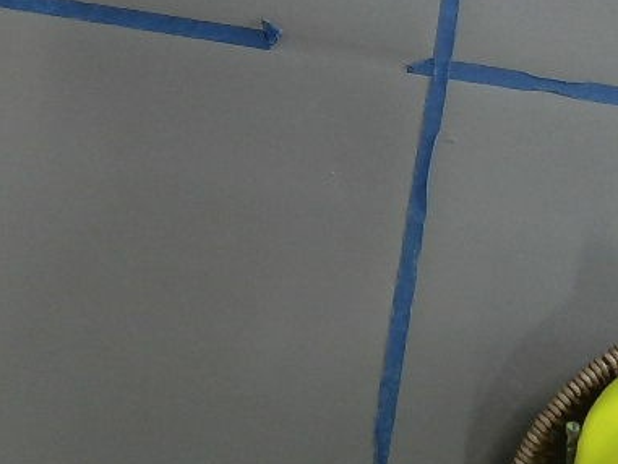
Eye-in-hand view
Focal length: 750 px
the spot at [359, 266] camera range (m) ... 0.39
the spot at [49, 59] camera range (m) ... 0.39
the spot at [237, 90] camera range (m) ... 0.39
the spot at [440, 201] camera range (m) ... 0.39
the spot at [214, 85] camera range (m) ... 0.39
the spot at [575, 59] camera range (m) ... 0.39
